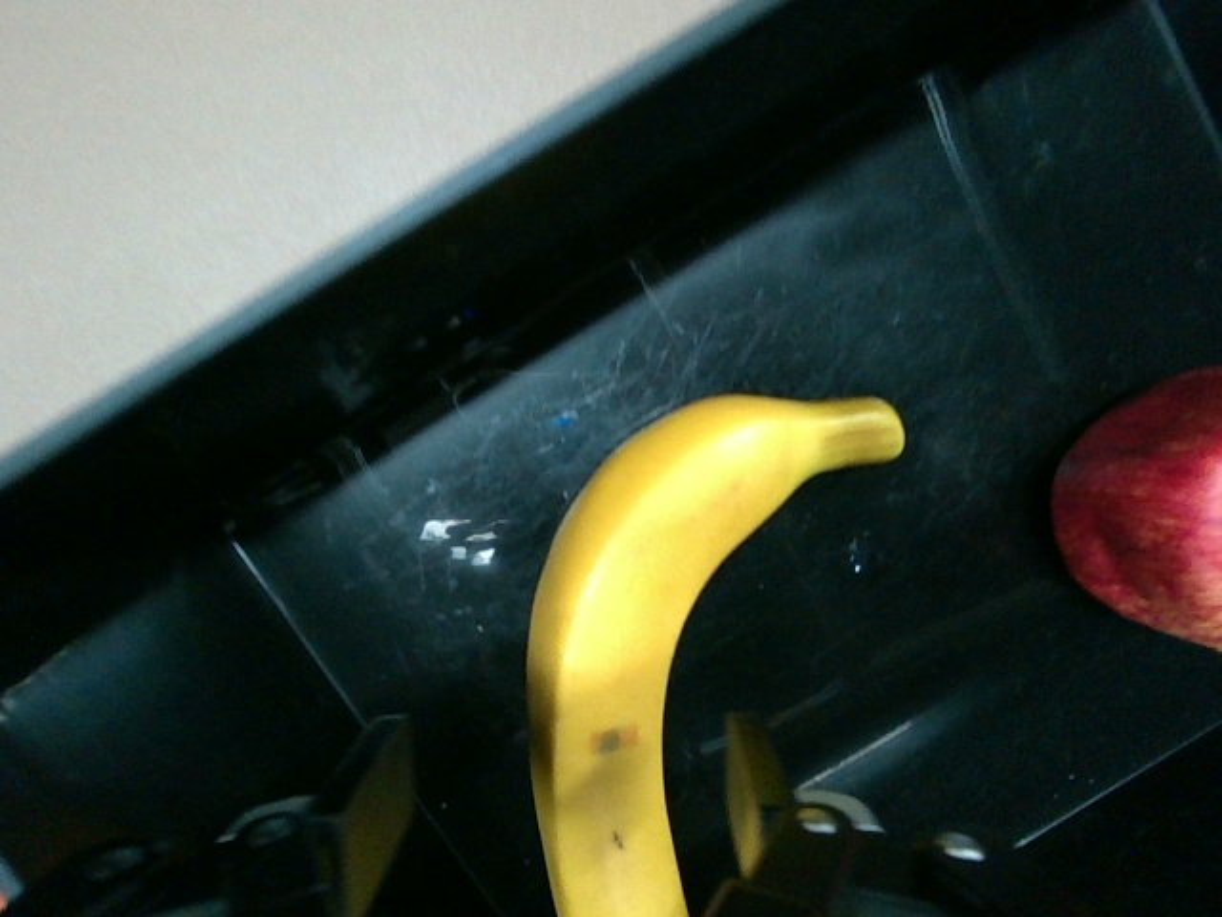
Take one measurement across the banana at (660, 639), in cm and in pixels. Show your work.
Real span ≈ 12.1 cm
Edge pixels: (550, 878), (773, 398)
Span in pixels = √((773 − 550)² + (878 − 398)²) = 529 px
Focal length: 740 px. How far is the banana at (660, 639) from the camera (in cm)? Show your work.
Distance = focal length × real span ÷ span in pixels = 740 × 12.1 ÷ 529 = 16.9 cm
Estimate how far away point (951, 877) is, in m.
0.10
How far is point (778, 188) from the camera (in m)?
0.20
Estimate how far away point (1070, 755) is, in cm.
22.8
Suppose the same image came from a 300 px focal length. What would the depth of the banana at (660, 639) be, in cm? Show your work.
Distance = focal length × real span ÷ span in pixels = 300 × 12.1 ÷ 529 = 6.9 cm
